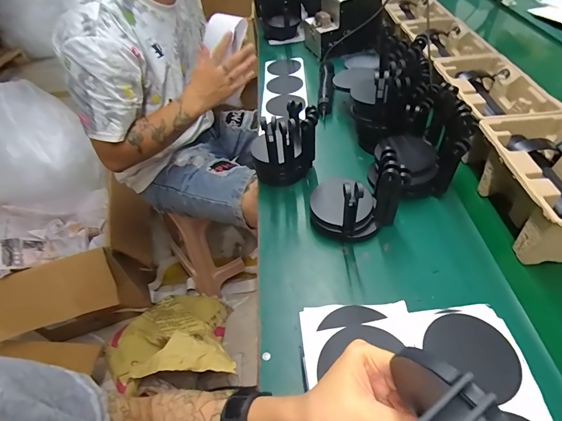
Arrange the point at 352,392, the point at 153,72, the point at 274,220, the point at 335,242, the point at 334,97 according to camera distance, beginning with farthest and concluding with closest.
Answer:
the point at 334,97 > the point at 153,72 > the point at 274,220 > the point at 335,242 > the point at 352,392

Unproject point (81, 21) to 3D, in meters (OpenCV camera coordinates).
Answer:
(-0.380, -0.360, 0.631)

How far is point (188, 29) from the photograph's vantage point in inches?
31.56

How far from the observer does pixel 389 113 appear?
61.1 centimetres

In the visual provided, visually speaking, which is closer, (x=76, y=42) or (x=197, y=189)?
(x=76, y=42)

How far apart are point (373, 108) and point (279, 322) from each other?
1.369 ft

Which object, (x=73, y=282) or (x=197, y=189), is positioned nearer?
(x=197, y=189)

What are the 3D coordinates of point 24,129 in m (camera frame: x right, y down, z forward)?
(-0.788, -0.250, 1.019)

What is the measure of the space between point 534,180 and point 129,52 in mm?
729

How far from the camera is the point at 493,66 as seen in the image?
0.691 meters

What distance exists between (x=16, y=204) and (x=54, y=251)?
197mm

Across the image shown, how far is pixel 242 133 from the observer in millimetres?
1056

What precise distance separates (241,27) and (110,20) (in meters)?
0.256

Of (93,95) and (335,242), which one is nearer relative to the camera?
(335,242)

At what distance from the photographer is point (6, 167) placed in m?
1.028

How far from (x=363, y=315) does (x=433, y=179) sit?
0.290 metres

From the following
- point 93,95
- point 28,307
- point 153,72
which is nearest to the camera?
point 93,95

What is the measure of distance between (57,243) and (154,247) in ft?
1.557

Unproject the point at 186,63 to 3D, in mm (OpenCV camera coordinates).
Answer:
(-243, -378, 854)

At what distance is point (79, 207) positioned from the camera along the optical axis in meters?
1.135

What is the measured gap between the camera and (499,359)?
13.82 inches

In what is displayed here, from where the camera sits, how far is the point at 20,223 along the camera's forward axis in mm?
1058

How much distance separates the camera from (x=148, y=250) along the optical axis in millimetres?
1526
